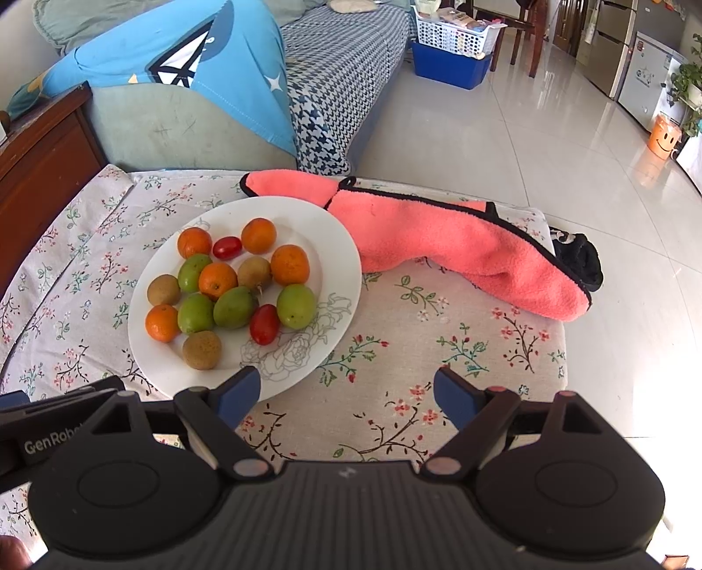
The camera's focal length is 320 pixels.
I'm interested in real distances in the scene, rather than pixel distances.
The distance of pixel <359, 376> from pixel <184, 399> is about 156 mm.
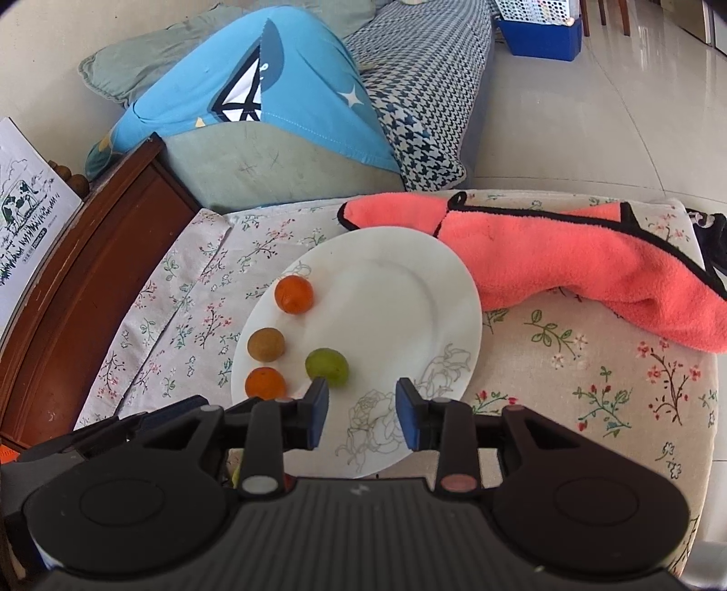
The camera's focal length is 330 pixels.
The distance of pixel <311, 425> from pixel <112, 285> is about 420 mm.
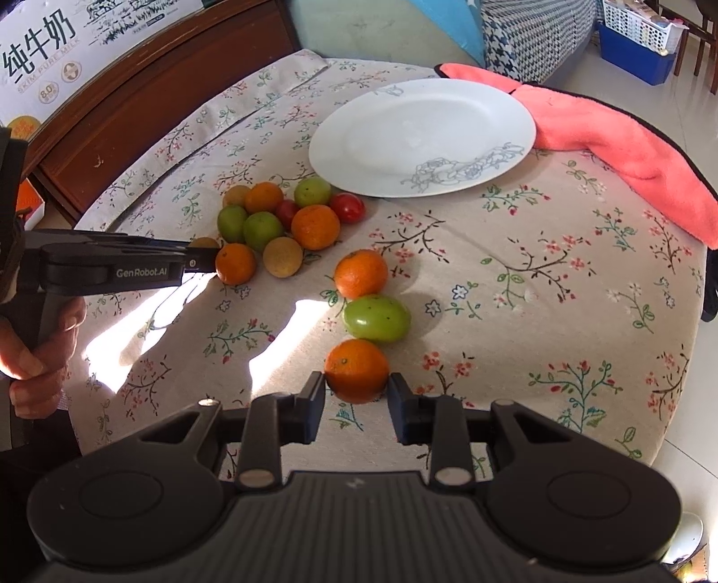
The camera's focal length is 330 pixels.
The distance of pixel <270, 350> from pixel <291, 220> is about 98 mm.
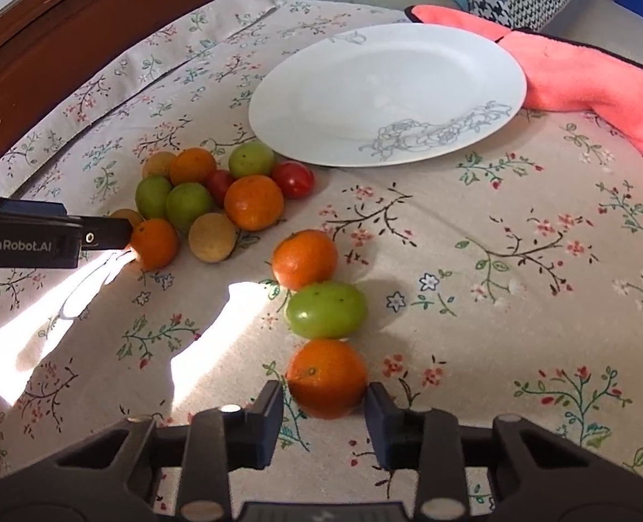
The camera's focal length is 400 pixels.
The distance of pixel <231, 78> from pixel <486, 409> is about 351 mm.
